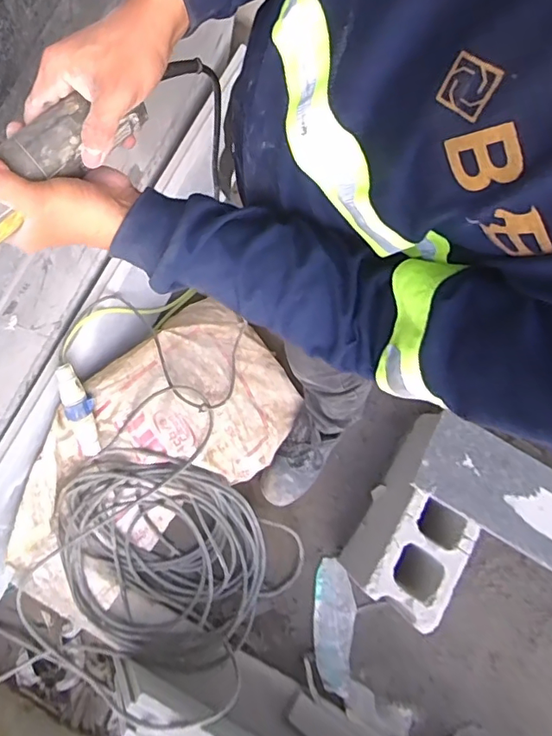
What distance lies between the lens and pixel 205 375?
1.153 meters

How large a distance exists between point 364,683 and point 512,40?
1448mm

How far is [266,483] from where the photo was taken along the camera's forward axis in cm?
129.1

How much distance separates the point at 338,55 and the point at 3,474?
1083 millimetres

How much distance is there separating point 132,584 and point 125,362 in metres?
0.517

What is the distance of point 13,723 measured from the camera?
4.604 feet

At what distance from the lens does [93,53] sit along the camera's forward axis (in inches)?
11.47

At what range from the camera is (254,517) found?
1314 millimetres

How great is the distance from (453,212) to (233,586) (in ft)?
4.032

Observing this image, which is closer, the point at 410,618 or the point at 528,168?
the point at 528,168

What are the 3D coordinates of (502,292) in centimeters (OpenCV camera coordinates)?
(10.1, -4.0, 25.6)

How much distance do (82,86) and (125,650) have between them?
126.1 centimetres

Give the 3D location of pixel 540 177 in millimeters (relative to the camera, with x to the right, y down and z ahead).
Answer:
(95, -73, 196)

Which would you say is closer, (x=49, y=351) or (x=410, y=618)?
(x=49, y=351)

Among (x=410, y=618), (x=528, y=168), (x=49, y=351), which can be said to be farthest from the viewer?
(x=410, y=618)

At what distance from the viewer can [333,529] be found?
1444 millimetres

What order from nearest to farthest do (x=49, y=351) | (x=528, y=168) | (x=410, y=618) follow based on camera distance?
1. (x=528, y=168)
2. (x=49, y=351)
3. (x=410, y=618)

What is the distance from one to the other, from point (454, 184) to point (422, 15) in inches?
2.90

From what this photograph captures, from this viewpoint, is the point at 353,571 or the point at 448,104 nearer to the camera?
the point at 448,104

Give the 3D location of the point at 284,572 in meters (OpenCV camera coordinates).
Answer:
(-0.002, 0.447, 1.377)

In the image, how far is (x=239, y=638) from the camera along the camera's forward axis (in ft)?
4.296

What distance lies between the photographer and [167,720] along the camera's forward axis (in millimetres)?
1037

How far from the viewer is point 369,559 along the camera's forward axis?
4.046 ft
